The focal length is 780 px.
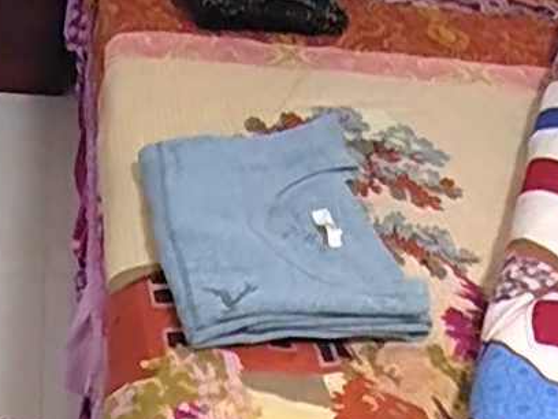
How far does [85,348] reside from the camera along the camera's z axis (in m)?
1.01

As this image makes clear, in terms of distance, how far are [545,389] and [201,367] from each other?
26.4 centimetres

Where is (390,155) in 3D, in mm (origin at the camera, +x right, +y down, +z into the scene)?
(139, -67, 988)

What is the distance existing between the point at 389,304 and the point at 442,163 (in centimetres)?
35.7

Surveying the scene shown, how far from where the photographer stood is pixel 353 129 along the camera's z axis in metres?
1.04

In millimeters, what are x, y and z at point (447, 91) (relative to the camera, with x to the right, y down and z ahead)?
(247, -173, 1165)

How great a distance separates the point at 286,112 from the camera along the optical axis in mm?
1029

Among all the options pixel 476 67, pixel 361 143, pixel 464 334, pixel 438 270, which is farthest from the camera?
pixel 476 67

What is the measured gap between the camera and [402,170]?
38.05 inches

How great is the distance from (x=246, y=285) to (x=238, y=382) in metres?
0.09

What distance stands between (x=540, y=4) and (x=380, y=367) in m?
1.12

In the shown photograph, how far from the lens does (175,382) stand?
618 mm

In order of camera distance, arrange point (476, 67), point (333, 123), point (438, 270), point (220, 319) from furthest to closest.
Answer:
point (476, 67)
point (333, 123)
point (438, 270)
point (220, 319)

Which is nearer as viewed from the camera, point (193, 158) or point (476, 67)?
point (193, 158)

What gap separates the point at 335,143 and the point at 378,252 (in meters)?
0.16

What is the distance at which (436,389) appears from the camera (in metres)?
0.67

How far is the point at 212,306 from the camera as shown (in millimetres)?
649

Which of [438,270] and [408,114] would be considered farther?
[408,114]

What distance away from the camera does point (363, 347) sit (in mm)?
697

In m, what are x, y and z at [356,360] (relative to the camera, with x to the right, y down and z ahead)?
(0.066, 0.130, 0.680)

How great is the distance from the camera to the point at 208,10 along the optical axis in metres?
1.18

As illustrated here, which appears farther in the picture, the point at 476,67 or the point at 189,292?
the point at 476,67

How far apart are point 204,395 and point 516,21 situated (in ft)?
3.59
